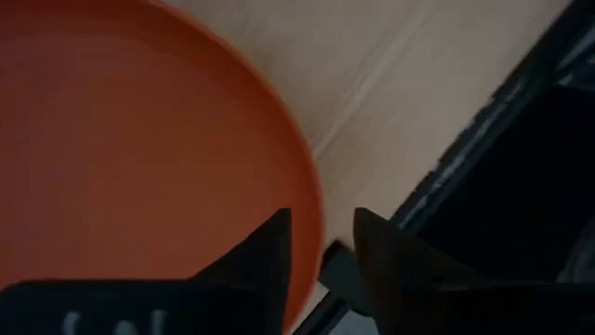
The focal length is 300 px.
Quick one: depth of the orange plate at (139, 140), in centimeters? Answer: 13.5 centimeters.
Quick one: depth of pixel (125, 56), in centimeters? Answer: 12.2 centimeters.
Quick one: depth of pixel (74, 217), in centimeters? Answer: 14.0 centimeters.
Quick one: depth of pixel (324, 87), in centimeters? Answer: 15.6 centimeters.
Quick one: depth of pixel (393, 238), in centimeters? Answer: 7.8 centimeters.
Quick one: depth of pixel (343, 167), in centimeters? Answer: 17.3 centimeters.
